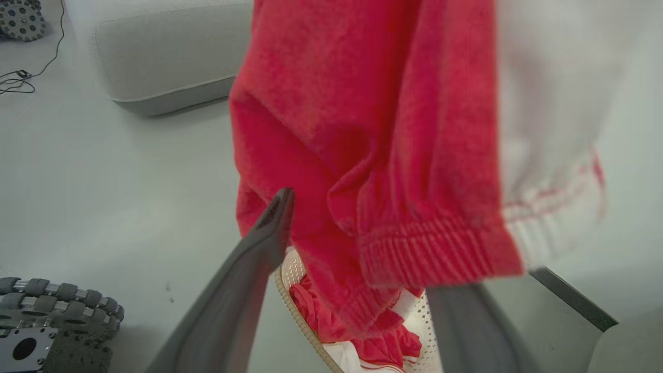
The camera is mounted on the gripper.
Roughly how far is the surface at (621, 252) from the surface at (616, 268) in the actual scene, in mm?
36 mm.

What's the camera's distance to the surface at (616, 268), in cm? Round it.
44 cm.

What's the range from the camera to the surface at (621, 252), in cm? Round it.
42 cm.

